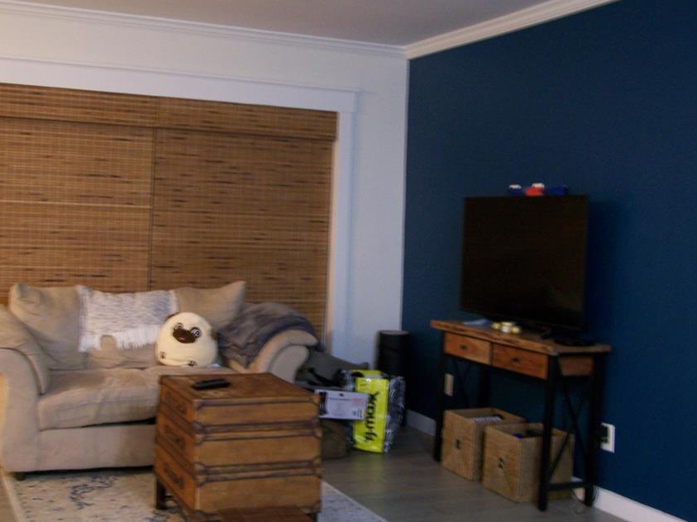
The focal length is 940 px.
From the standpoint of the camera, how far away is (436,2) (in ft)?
16.9

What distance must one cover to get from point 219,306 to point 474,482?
1881 millimetres

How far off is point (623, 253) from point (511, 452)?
1118mm

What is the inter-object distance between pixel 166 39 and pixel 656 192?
10.5 feet

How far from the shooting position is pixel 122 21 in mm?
5796

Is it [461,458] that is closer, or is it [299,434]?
[299,434]

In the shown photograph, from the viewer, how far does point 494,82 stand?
5.64m

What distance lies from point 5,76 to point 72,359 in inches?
67.5

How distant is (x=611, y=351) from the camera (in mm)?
4574

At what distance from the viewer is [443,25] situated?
18.9ft

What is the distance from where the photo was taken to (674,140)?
4.26 m

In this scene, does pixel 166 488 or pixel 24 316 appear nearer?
pixel 166 488

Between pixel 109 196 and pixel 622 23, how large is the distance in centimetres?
321

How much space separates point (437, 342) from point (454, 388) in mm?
378

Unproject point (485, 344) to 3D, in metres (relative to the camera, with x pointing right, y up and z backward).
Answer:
(0.72, -0.44, -4.92)

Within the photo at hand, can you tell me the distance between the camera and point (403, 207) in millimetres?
6601

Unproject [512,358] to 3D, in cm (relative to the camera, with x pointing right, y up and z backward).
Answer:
(83, -49, -472)

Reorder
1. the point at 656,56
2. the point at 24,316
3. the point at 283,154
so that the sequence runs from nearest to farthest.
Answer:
the point at 656,56
the point at 24,316
the point at 283,154

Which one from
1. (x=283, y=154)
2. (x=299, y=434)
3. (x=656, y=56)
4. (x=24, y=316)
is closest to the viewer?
(x=299, y=434)

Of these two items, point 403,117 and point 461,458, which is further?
point 403,117

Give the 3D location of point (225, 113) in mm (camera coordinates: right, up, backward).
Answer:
(-798, 956, -6120)

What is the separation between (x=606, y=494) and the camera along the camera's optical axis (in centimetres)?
457

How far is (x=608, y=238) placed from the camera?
15.2 feet
